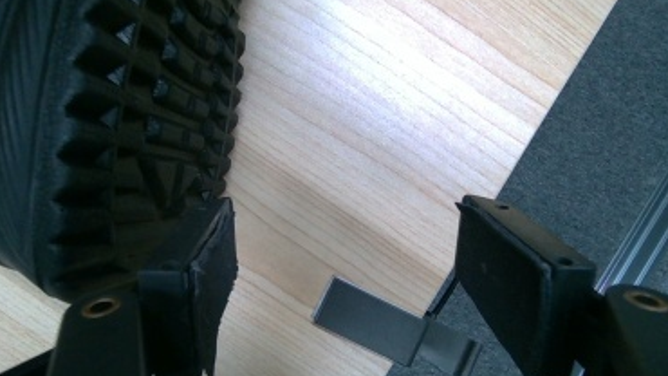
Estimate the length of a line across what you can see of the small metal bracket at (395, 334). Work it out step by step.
Real span ≈ 2.0 cm
Edges: (387, 357), (404, 312)
Span in pixels = √((404 − 387)² + (357 − 312)²) = 48 px
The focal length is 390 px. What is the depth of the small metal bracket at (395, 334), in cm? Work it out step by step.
Distance from the camera = focal length × real span / span in pixels = 390 × 2.0 / 48 = 16.2 cm
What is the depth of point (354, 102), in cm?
16.9
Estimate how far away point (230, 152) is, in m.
0.16
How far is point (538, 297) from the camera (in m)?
0.07
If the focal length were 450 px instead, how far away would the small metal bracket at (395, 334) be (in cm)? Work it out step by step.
Distance from the camera = focal length × real span / span in pixels = 450 × 2.0 / 48 = 18.8 cm
